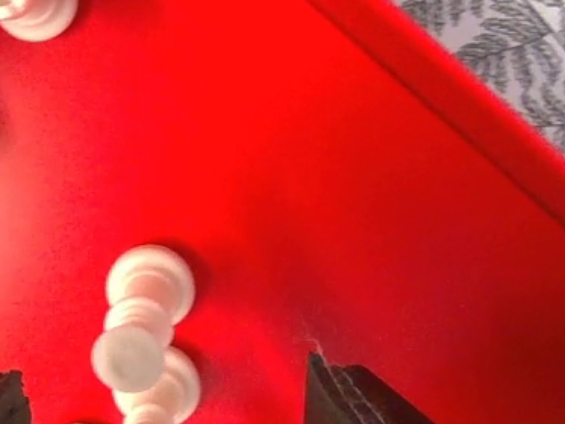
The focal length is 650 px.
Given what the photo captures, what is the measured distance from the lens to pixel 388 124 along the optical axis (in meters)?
0.142

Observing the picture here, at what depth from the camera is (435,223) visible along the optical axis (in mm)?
148

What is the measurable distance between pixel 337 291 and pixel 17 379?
8.0 cm

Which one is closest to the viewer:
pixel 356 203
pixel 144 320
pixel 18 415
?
pixel 18 415

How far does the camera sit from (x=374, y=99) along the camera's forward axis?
0.459 ft

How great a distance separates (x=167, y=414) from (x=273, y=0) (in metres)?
0.087

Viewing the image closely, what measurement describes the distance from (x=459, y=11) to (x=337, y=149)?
0.124 ft

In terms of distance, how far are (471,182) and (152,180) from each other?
0.068m

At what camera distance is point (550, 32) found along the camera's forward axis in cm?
14.4

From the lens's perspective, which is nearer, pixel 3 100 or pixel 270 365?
pixel 3 100

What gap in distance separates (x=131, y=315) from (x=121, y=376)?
0.015 meters

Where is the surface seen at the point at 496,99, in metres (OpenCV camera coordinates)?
(0.026, -0.014, 0.086)

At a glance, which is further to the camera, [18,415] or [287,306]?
[287,306]

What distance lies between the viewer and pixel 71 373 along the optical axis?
0.149 metres

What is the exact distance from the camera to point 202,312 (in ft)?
0.486

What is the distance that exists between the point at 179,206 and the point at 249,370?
42 mm

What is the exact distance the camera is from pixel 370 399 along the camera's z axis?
3.31 inches

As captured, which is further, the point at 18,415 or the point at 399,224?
the point at 399,224

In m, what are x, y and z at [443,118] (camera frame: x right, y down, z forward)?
(0.032, -0.020, 0.142)

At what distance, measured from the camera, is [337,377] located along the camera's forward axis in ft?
0.314

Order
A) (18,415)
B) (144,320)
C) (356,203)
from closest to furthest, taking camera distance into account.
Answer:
(18,415)
(144,320)
(356,203)

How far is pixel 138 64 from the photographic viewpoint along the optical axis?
13.3 centimetres

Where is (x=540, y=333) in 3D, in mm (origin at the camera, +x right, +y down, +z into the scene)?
(55, 27, 157)
